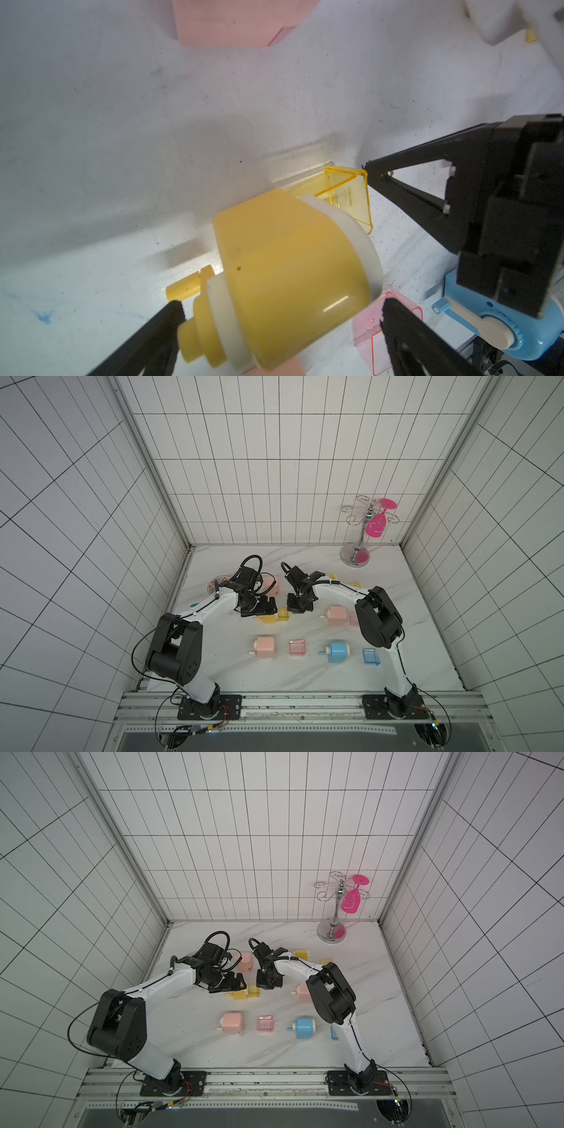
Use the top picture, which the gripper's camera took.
Question: Up or down, going by the wrist camera, to point the end effector at the yellow sharpener @ (288, 279)? Answer in a sentence.
Answer: To be aimed dead at the yellow sharpener @ (288, 279), I should move in my camera view up.

